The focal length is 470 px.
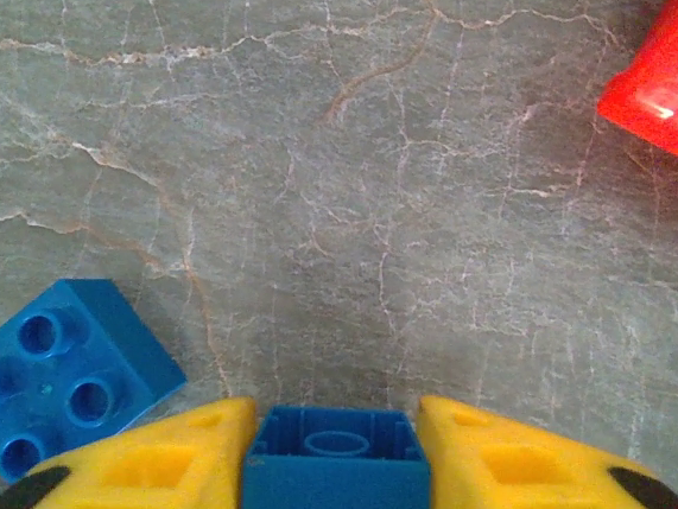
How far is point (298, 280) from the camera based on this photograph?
0.111 metres

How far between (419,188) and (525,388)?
5.3 cm

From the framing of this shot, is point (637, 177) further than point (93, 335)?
Yes

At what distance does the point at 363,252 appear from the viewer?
0.111 metres

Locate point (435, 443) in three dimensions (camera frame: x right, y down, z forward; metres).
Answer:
(0.017, 0.033, 0.081)

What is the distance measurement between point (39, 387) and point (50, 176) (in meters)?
0.052

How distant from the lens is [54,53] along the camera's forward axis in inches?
4.48

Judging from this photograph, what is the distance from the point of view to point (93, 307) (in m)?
0.094

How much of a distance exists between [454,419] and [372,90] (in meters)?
0.077

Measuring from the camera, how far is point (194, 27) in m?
0.114

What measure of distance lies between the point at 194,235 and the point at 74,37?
0.059m

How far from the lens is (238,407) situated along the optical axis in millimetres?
84

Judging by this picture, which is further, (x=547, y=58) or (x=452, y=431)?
(x=547, y=58)

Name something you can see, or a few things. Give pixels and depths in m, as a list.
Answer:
- blue block [337, 475]: 0.078 m

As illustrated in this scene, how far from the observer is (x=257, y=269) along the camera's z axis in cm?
11.1

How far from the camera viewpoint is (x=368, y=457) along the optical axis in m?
0.094

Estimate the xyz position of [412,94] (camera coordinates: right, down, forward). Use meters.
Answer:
(0.018, -0.039, 0.113)
